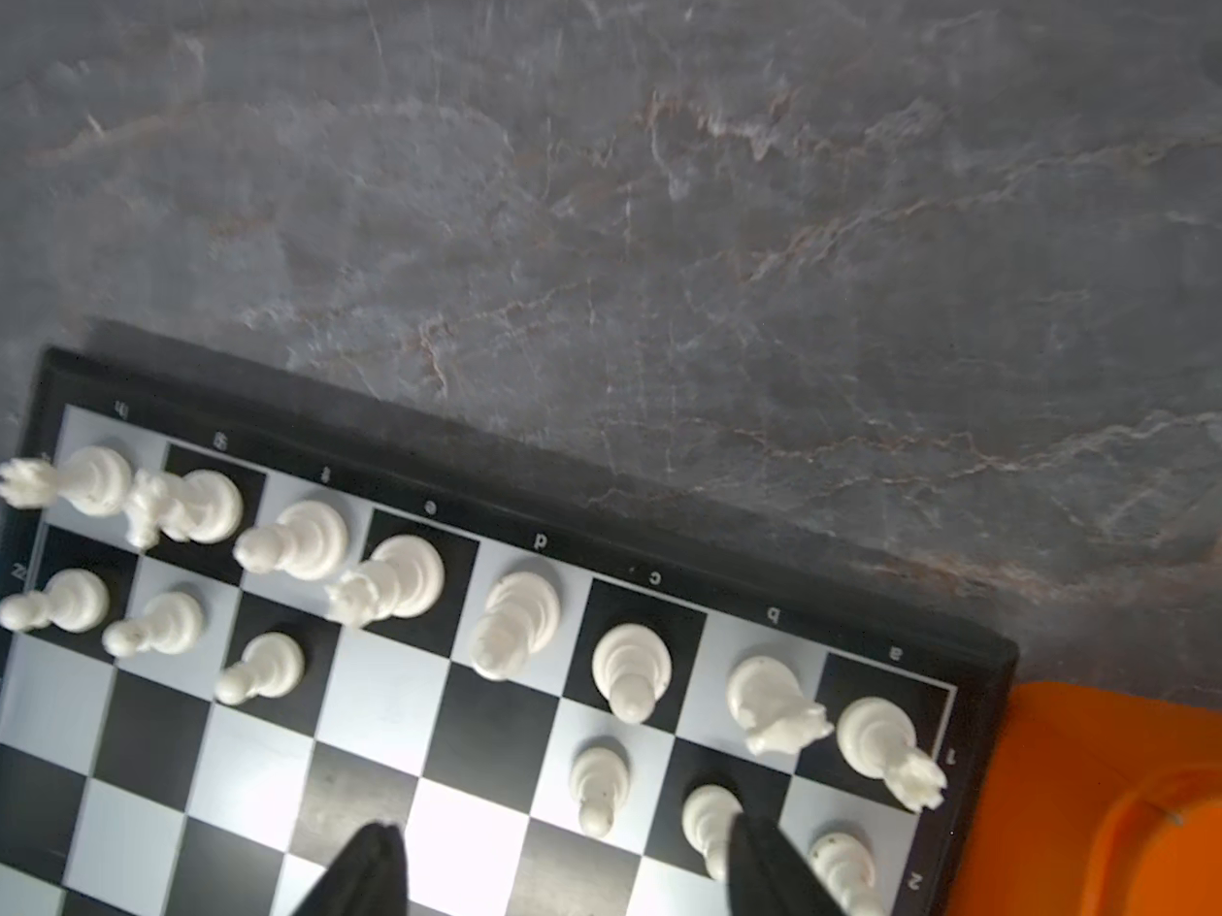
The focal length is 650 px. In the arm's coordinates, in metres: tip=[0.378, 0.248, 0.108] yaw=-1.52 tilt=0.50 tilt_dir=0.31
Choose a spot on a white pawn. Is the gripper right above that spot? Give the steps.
White pawn: at (598, 786)
Where the gripper would land: (595, 694)
Error right in the picture ~ 0.001 m
Error up in the picture ~ -0.020 m
Picture right, in the arm's axes = (cos(yaw), sin(yaw)) = (cos(-1.52), sin(-1.52)) = (0.051, -0.999)
Picture up, in the arm's axes = (-sin(yaw), cos(yaw)) = (0.999, 0.051)
Move = error right * picture right + error up * picture up = 0.001 * (0.051, -0.999) + (-0.020) * (0.999, 0.051) = (-0.020, -0.002) m
Goal = tip + move = (0.378, 0.248) + (-0.020, -0.002) = (0.358, 0.246) m
Length of the move = sqrt((-0.020)**2 + (-0.002)**2) = 0.02010 m
Lined up (within 0.02 m)? 0.02010 >= 0.02, so no
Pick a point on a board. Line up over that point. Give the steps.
Board: at (389, 687)
Where the gripper would land: (595, 694)
Error right in the picture ~ -0.057 m
Error up in the picture ~ -0.001 m
Picture right, in the arm's axes = (cos(yaw), sin(yaw)) = (cos(-1.52), sin(-1.52)) = (0.051, -0.999)
Picture up, in the arm's axes = (-sin(yaw), cos(yaw)) = (0.999, 0.051)
Move = error right * picture right + error up * picture up = -0.057 * (0.051, -0.999) + (-0.001) * (0.999, 0.051) = (-0.004, 0.057) m
Goal = tip + move = (0.378, 0.248) + (-0.004, 0.057) = (0.374, 0.305) m
Length of the move = sqrt((-0.004)**2 + 0.057**2) = 0.057 m
Lined up before moving (within 0.02 m)? 0.057 >= 0.02, so no
